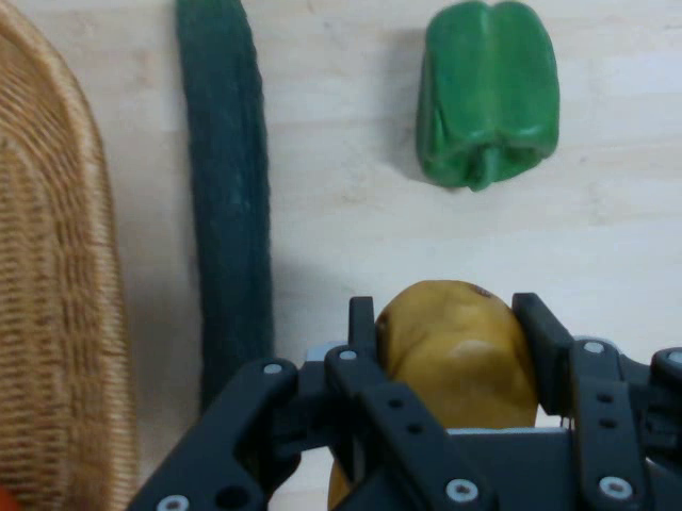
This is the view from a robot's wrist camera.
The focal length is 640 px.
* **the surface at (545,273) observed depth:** 33.8 cm
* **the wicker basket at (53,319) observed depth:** 31.0 cm
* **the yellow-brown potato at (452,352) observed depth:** 16.0 cm
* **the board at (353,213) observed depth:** 33.6 cm
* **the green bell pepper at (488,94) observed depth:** 28.7 cm
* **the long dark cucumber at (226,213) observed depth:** 29.6 cm
